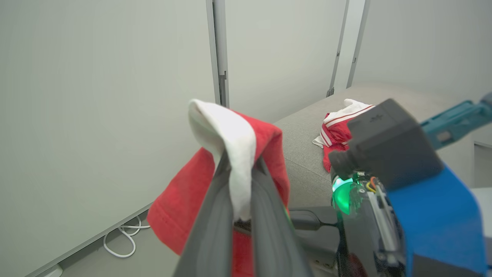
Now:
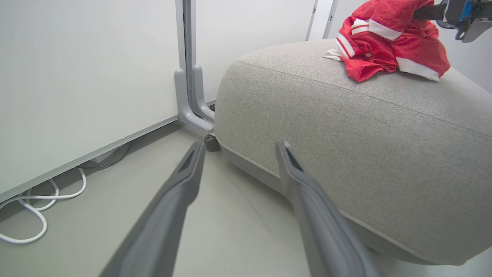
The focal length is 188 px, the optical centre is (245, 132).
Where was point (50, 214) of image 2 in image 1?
[137, 239]
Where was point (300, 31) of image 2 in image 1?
[325, 75]
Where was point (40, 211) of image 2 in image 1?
[131, 236]
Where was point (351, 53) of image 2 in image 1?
[329, 143]
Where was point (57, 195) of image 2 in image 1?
[140, 226]
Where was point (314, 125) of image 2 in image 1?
[301, 198]
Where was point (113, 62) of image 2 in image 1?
[176, 140]
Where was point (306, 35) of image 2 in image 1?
[333, 76]
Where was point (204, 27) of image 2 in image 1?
[236, 101]
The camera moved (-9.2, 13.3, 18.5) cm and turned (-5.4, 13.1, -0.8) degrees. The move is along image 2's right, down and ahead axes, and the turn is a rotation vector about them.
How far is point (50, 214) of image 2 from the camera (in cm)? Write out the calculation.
Same point in image 1: (137, 239)
Lens distortion: too large to triangulate
Depth by eye ≈ 41.1 cm
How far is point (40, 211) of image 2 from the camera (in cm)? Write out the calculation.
Same point in image 1: (131, 236)
Lens distortion: too large to triangulate
Depth by eye ≈ 41.2 cm
